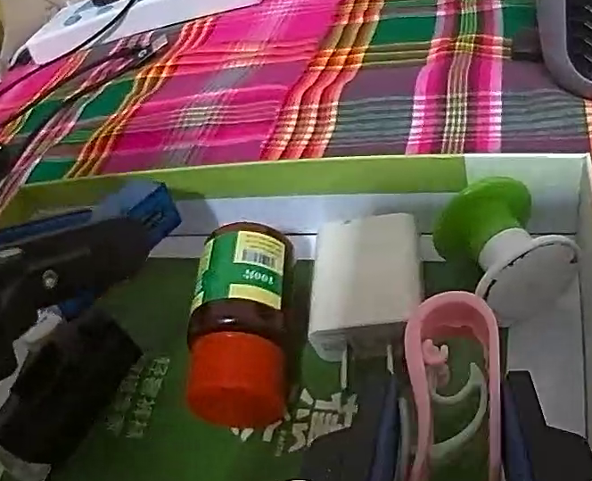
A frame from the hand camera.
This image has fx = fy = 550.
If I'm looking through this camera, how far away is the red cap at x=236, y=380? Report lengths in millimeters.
About 138 mm
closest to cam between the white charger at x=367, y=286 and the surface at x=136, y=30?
The white charger at x=367, y=286
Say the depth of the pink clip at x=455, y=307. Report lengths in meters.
About 0.120 m
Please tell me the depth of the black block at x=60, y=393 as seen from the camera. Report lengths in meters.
About 0.166 m
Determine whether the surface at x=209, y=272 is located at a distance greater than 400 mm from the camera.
No
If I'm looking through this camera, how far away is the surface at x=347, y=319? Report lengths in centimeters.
About 14.8 cm
